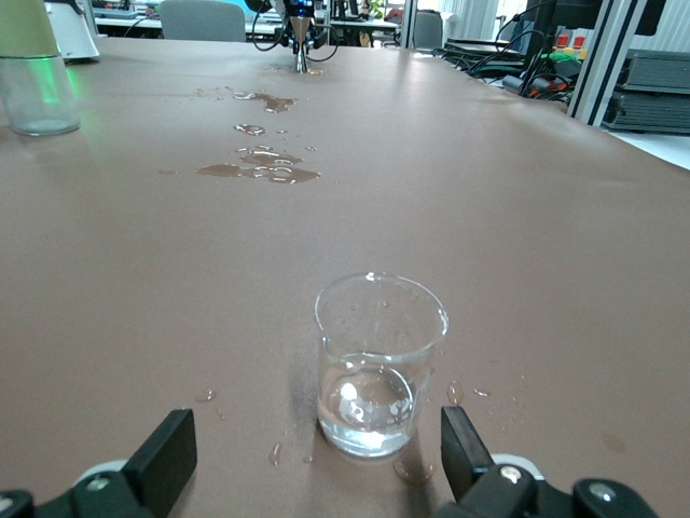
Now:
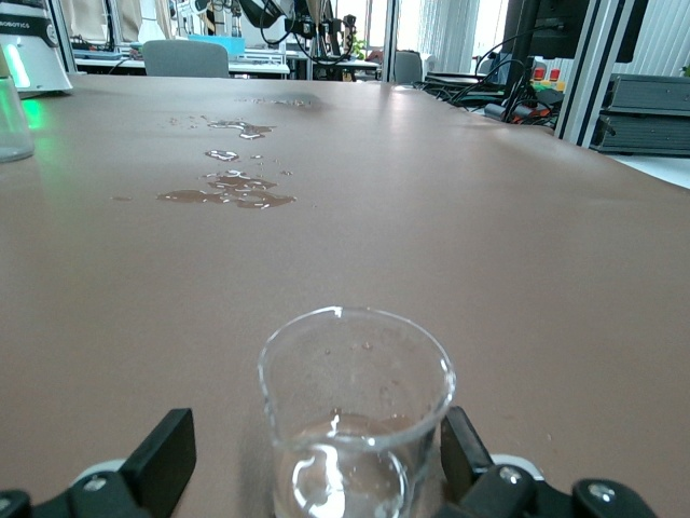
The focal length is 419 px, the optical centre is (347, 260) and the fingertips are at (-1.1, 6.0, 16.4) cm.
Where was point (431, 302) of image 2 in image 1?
[439, 270]
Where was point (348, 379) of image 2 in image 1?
[369, 329]
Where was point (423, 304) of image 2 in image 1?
[431, 275]
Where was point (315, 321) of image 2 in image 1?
[343, 283]
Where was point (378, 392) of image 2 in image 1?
[393, 339]
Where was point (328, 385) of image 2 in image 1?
[354, 333]
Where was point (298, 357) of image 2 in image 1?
[328, 313]
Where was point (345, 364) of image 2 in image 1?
[366, 318]
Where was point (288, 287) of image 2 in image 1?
[316, 257]
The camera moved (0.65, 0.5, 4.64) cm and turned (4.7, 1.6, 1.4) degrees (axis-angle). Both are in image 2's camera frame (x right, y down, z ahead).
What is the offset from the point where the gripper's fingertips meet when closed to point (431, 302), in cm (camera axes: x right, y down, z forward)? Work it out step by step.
Match in image 1: (439, 270)
Lens distortion: small
Without the rotation = (439, 270) rotated by (-4.7, -1.6, -1.4) degrees = (428, 302)
Shift in x = 428 - 431 = -3 px, too small to triangulate
Depth by eye ~ 25.0 cm
Right of the camera = (x - centre x) * depth / focal length = (431 - 347) * 25.0 / 419 = 5.0 cm
Down from the camera = (y - centre y) * depth / focal length = (302 - 260) * 25.0 / 419 = 2.5 cm
From the fingertips = (right, down, depth) - fingertips = (5.0, 2.5, 25.0) - (-1.1, 6.0, 16.4) = (6.1, -3.5, 8.6) cm
Between the fingers? no
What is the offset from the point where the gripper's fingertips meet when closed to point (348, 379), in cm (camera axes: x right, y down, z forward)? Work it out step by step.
Match in image 1: (369, 329)
Lens distortion: small
Without the rotation = (369, 329) rotated by (-4.7, -1.6, -1.4) degrees = (360, 364)
Shift in y = 364 - 379 = -15 px
Pixels from centre = 364 - 260 = 104 px
Depth = (focal length * move down - pixels from centre * move ahead) / shift = (419 * 0.5 - 104 * 4.64) / (-15) = (209.5 - 482.56) / (-15) = -273.06 / (-15) = 18.2 cm
Right of the camera = (x - centre x) * depth / focal length = (348 - 347) * 18.2 / 419 = 0.0 cm
Down from the camera = (y - centre y) * depth / focal length = (379 - 260) * 18.2 / 419 = 5.2 cm
From the fingertips = (right, down, depth) - fingertips = (0.0, 5.2, 18.2) - (-1.1, 6.0, 16.4) = (1.1, -0.8, 1.8) cm
Between the fingers? no
